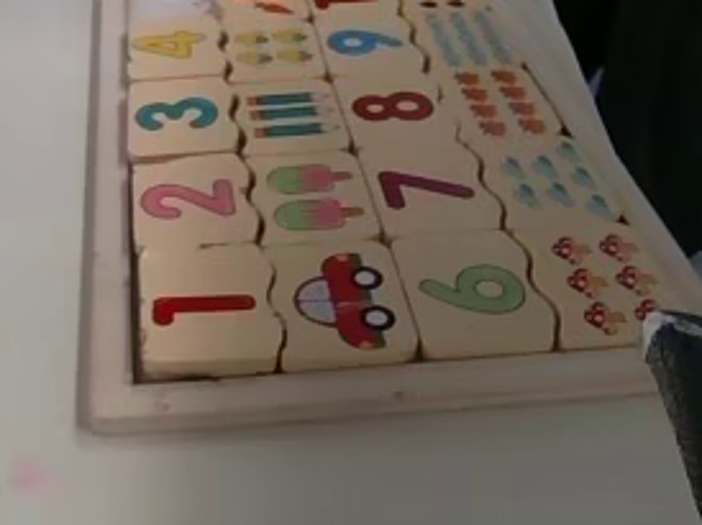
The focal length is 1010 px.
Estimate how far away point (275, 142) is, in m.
0.258
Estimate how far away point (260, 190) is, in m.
0.241
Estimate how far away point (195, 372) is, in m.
0.198
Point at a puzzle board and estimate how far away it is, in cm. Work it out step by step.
Location: (365, 208)
Endpoints: (92, 205), (629, 180)
Size in the image = sqrt((629 - 92)**2 + (205 - 180)**2) = 538 px
Real size ~ 13.0 cm
Depth = focal length * real size / size in the image = 1010 * 13.0 / 538 = 24.4 cm
